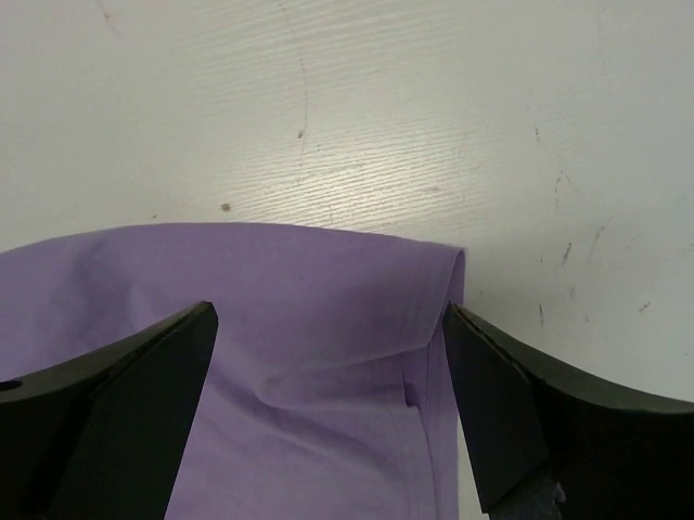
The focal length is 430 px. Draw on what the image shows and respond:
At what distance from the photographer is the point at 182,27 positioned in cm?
29.1

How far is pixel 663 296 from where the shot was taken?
0.270 meters

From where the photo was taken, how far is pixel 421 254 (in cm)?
28.6

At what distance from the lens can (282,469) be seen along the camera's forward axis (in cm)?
31.1

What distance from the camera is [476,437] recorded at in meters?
0.116

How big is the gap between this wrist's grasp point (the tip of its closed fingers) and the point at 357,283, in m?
0.144

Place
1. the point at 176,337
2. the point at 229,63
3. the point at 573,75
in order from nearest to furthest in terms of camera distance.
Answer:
the point at 176,337 → the point at 573,75 → the point at 229,63

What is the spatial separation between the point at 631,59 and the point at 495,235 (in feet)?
0.445

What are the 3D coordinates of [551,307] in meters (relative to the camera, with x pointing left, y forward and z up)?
(-0.135, 0.279, -0.027)

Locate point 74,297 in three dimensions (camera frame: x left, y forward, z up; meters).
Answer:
(0.207, 0.319, -0.023)

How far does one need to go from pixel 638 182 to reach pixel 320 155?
20.5cm

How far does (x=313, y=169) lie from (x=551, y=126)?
0.156m

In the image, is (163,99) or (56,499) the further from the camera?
(163,99)

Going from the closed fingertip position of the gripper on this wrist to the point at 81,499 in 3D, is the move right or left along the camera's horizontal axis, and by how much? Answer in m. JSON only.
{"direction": "left", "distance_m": 0.043}

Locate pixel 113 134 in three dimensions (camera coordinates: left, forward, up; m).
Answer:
(0.169, 0.304, 0.095)

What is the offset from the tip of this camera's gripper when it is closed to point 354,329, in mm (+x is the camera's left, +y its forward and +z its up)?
(-11, 146, -27)

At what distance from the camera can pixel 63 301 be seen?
0.321 metres

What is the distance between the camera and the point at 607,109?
26.5cm

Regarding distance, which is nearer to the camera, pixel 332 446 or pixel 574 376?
pixel 574 376

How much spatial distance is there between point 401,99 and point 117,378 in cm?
24.9

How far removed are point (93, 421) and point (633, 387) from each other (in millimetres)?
314

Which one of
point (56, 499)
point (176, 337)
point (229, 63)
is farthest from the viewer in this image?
point (229, 63)

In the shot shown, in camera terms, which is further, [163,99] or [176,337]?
[163,99]

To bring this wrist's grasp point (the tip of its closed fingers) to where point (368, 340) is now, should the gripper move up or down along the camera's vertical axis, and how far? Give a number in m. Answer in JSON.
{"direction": "down", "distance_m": 0.035}

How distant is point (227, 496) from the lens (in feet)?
1.039

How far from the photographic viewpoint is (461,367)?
131 millimetres

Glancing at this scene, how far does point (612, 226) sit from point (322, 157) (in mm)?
194
